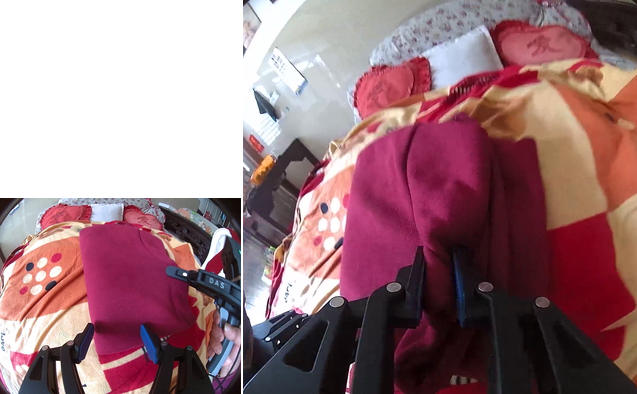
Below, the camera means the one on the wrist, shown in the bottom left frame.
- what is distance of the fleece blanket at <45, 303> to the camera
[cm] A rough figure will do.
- about 15 cm
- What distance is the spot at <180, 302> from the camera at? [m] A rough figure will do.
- about 0.13 m
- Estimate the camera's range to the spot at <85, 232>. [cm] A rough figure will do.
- about 15 cm
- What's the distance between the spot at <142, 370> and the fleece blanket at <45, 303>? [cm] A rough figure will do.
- about 23 cm
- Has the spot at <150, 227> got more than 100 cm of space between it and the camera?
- no
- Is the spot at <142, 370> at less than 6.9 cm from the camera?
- no
